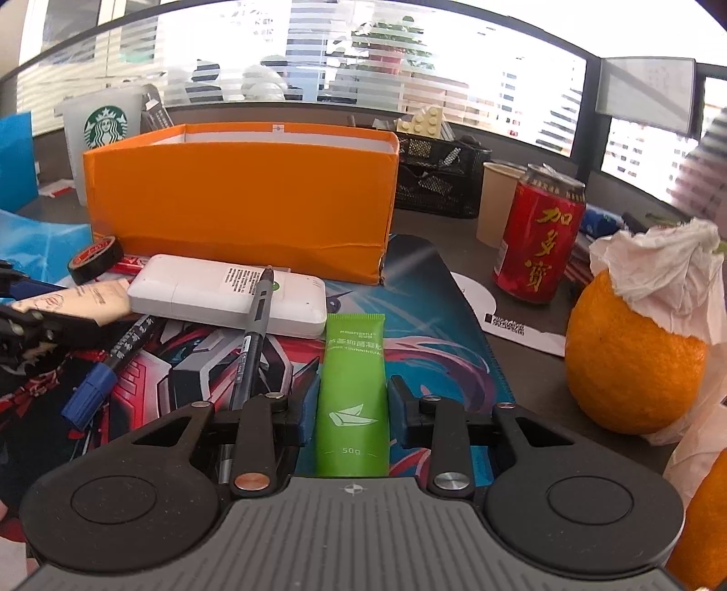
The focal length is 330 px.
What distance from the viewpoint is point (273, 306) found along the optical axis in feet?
0.657

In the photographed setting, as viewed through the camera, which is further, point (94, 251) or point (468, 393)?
point (94, 251)

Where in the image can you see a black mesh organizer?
(435, 177)

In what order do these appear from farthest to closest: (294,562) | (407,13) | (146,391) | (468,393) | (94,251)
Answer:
(407,13)
(94,251)
(468,393)
(146,391)
(294,562)

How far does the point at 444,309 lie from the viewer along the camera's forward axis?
24.9cm

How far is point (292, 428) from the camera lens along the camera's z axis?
0.296 feet

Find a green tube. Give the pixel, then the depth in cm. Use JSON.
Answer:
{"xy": [355, 387], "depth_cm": 12.8}

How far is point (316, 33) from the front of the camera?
0.415 metres

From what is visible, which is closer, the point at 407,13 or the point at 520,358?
the point at 520,358

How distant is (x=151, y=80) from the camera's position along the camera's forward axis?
0.449m

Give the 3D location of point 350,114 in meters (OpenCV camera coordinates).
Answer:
(-0.001, -0.299, 0.483)

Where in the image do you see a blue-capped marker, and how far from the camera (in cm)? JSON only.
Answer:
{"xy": [105, 368], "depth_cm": 14.5}

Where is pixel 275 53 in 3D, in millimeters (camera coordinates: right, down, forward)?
(-124, -406, 436)

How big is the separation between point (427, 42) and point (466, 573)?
1.959 ft

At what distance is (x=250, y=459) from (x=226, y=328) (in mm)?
155

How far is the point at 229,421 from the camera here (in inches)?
3.33

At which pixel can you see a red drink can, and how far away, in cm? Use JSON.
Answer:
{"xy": [538, 237], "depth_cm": 23.9}

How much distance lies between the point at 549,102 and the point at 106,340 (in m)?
0.674

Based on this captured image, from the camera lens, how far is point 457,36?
1.311 feet

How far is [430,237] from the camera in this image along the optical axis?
1.243 ft

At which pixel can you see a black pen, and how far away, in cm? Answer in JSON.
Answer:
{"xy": [255, 328], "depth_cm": 17.0}

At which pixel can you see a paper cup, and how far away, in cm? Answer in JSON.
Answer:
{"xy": [497, 204], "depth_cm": 35.1}

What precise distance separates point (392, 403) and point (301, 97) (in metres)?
0.526
